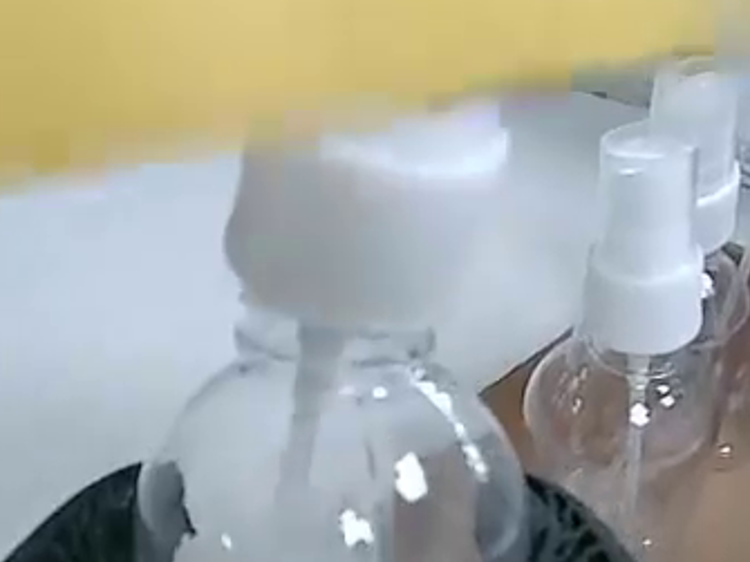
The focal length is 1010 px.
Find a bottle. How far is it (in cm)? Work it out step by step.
Location: (332, 534)
Edge pixels: (138, 502), (526, 488)
Size in the image = sqrt((526 - 138)**2 + (502 - 488)**2) = 388 px
True size ~ 4.4 cm
Distance = focal length * true size / size in the image = 1010 * 4.4 / 388 = 11.5 cm
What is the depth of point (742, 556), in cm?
31.7
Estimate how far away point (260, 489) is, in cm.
10.4
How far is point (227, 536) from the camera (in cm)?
10.7
